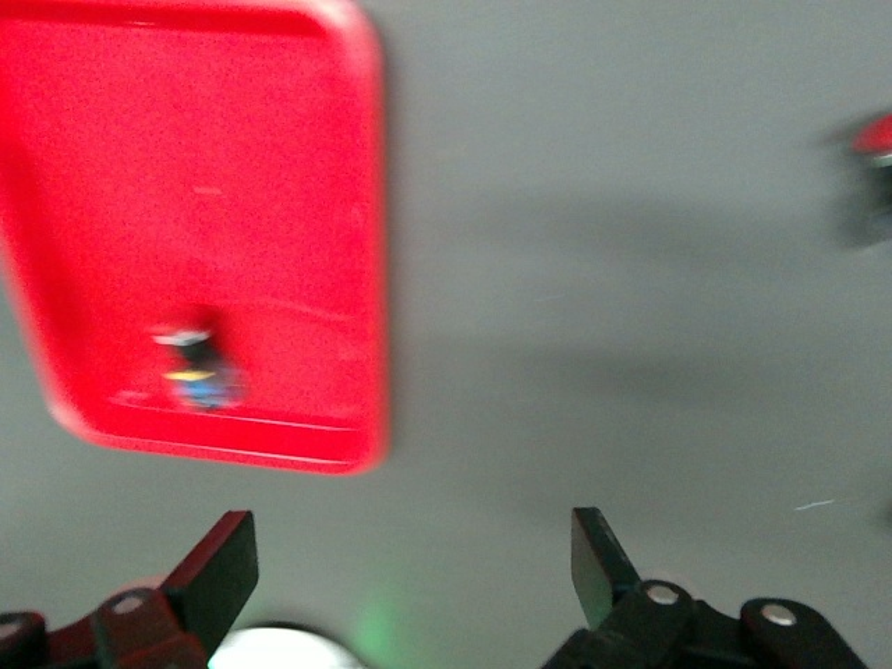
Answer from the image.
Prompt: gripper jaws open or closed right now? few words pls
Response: Open, jaws apart

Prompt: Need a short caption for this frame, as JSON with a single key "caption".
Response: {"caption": "Blurry wrist-camera view of a red tray on a grey surface with a small item inside"}

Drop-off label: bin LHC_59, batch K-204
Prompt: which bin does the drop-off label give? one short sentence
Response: The drop-off label gives bin LHC_59.

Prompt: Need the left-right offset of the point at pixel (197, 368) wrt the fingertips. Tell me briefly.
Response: Just about 17.9 centimetres left.

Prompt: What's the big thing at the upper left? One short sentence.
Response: It's a red tray with rounded corners.

